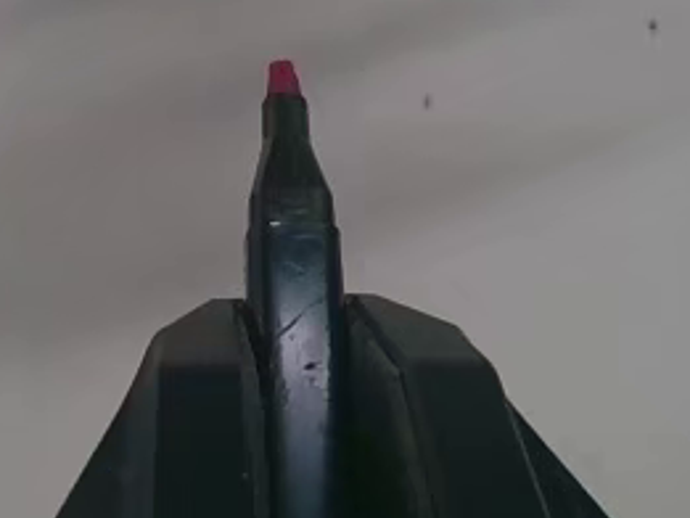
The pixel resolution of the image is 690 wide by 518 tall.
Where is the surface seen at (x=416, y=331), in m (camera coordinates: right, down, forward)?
(0.005, 0.006, 0.085)

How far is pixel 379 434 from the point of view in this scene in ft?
0.253

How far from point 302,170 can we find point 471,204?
0.108 meters

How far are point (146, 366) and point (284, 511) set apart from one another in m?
0.015

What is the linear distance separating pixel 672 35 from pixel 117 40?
12.0 cm

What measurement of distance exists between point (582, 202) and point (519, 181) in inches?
0.48

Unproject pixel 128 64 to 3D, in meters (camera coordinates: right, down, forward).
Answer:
(-0.050, -0.045, 0.238)

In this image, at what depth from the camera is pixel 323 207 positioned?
95 mm

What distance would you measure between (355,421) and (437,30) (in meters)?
0.151

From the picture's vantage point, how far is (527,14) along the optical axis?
8.54 inches

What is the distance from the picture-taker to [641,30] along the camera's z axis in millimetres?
210

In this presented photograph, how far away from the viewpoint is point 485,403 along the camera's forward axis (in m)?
0.075

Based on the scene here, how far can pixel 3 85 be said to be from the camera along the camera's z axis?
0.808 ft

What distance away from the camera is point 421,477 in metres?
0.069

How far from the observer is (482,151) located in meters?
0.206

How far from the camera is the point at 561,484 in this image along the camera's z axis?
7.2cm

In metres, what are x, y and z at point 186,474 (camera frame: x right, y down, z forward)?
(-0.010, 0.014, 0.066)

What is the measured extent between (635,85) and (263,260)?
5.22 inches
